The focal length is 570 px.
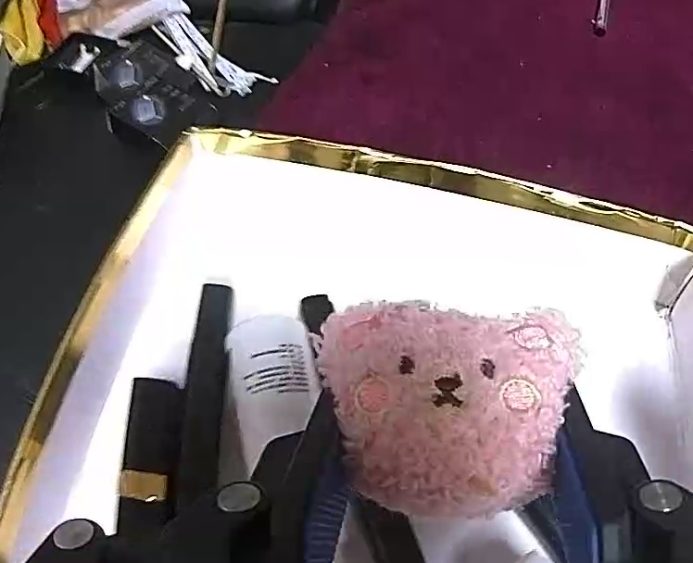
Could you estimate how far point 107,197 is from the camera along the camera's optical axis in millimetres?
699

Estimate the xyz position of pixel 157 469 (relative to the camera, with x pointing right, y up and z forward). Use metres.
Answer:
(-0.062, -0.060, 0.170)

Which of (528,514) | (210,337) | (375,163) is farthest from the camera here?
(375,163)

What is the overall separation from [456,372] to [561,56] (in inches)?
12.89

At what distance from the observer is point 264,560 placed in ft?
0.247

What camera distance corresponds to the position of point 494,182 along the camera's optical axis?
8.52 inches

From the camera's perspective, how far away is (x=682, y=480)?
0.184 metres

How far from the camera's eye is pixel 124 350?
0.632ft

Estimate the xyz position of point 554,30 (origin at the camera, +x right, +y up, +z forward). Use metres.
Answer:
(0.149, 0.186, 0.370)

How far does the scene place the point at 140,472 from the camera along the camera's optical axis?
6.65 inches

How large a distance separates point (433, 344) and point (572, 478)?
0.036 m

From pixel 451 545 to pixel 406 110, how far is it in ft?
0.727

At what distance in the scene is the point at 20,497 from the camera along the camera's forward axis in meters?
0.145

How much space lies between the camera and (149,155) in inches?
29.09

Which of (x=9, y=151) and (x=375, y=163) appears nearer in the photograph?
(x=375, y=163)

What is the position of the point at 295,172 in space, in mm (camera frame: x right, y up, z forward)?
(-21, 43, 226)

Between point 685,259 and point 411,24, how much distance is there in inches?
9.41

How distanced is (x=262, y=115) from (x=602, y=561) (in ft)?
0.909

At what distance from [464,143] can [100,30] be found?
0.835 m

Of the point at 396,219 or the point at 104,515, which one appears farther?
the point at 396,219

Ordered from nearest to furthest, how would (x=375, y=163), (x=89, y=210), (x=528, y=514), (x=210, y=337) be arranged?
(x=528, y=514)
(x=210, y=337)
(x=375, y=163)
(x=89, y=210)

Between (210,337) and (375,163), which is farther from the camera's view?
(375,163)

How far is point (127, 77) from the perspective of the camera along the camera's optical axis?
798 millimetres
